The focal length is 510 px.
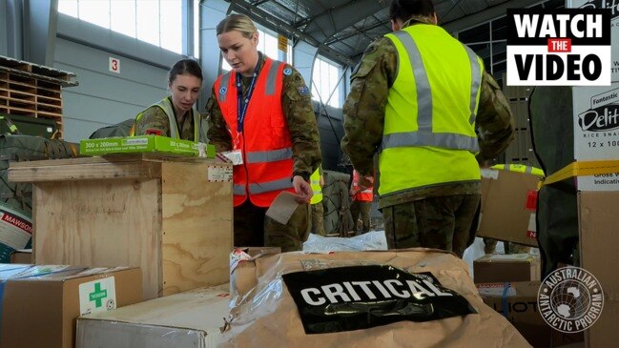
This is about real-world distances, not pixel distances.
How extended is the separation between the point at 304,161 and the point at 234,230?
1.40ft

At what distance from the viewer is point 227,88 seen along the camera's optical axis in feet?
7.54

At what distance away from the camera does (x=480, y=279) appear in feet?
8.49

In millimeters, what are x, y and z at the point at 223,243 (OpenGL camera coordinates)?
(-311, -252, -1861)

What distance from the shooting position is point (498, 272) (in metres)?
2.58

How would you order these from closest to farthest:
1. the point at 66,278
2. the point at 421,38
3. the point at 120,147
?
the point at 66,278 → the point at 120,147 → the point at 421,38

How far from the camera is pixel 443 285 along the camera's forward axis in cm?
103

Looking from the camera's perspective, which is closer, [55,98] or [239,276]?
[239,276]

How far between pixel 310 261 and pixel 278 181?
3.81 feet

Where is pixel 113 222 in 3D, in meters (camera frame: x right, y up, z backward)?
(-0.63, -0.16, -1.64)

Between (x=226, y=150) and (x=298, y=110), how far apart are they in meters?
0.47

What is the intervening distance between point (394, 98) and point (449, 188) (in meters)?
0.38

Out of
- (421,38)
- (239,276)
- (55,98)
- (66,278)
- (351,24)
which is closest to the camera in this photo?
(239,276)

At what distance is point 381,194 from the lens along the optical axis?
1886 millimetres

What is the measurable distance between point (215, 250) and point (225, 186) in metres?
0.24

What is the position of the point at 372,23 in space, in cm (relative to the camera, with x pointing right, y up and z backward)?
(146, 350, -1193)

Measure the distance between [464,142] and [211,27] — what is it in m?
7.45

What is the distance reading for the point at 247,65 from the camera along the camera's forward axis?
2.21 metres

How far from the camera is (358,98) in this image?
184 centimetres

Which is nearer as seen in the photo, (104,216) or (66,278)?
(66,278)

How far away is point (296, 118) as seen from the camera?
85.5 inches

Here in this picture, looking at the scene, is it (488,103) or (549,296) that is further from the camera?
(488,103)

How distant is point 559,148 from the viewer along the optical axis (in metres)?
1.57
